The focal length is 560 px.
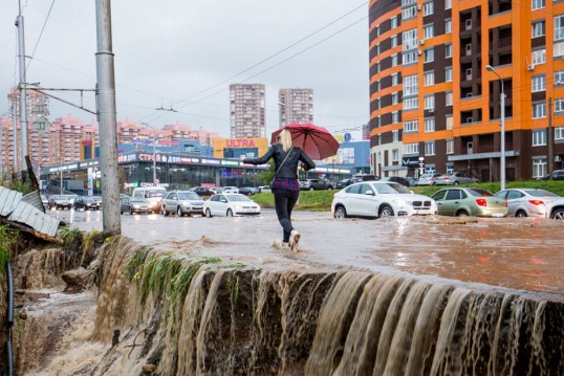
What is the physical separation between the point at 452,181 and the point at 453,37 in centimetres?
1942

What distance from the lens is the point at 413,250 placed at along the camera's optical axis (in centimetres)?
824

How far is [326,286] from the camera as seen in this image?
5.56m

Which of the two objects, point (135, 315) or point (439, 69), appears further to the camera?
point (439, 69)

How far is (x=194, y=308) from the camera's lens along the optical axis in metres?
6.09

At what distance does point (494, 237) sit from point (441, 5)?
190ft

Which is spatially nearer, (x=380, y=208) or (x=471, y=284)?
(x=471, y=284)

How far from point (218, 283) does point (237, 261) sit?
2.32 feet

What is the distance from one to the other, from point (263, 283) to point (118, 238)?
5.15 m

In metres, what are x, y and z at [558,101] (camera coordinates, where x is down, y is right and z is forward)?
(-8.18, 25.98, 52.03)

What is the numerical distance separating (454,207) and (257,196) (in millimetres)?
32719

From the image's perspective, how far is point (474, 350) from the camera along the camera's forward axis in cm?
418

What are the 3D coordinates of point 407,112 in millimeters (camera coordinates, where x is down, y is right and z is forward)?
(-9629, 16006, 71166)

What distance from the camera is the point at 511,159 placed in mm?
55227

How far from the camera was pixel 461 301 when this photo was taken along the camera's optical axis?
14.1ft

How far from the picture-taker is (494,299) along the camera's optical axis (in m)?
4.16

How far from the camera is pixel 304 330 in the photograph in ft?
18.4

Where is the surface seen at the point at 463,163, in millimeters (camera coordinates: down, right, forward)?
(-2619, 19792, 60344)

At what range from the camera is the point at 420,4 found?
216 feet

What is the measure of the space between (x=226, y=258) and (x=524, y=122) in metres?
53.3

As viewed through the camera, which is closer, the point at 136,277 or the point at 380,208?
the point at 136,277

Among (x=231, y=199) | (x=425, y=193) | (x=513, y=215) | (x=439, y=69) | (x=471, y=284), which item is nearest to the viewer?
(x=471, y=284)

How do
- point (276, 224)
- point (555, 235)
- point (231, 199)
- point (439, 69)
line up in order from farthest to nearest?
point (439, 69) → point (231, 199) → point (276, 224) → point (555, 235)
